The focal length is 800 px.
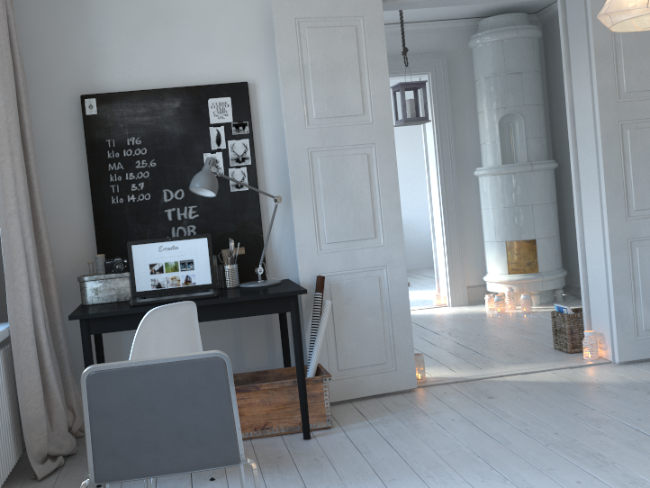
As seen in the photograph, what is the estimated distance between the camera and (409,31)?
7868mm

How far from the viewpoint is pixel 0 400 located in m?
3.46

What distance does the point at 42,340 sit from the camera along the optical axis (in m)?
3.78

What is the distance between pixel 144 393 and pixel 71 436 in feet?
6.56

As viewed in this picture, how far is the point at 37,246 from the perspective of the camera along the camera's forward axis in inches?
163

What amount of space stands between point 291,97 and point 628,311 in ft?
8.03

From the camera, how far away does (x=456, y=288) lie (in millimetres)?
8039

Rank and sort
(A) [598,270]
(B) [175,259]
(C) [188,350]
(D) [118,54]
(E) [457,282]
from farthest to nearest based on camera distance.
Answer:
(E) [457,282], (A) [598,270], (D) [118,54], (B) [175,259], (C) [188,350]

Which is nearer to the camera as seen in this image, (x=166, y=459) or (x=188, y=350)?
(x=166, y=459)

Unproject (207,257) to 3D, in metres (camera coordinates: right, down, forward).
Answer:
(-0.63, 0.07, 4.24)

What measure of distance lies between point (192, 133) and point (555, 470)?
259 cm

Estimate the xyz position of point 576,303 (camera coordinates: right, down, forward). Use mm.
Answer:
(2315, 552, 7548)

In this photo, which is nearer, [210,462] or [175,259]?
[210,462]

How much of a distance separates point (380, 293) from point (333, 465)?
1.36 meters

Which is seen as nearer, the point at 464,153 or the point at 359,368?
the point at 359,368

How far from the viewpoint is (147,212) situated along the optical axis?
177 inches

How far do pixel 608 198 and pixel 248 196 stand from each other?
2186 mm

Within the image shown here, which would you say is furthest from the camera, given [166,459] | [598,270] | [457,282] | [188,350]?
[457,282]

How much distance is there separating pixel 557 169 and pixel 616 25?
5.96 metres

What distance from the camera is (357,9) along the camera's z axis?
4626mm

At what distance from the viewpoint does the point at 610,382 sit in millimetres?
4661

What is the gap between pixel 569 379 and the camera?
479cm

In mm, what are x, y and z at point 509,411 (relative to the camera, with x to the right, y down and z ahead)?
(953, 872, 4225)
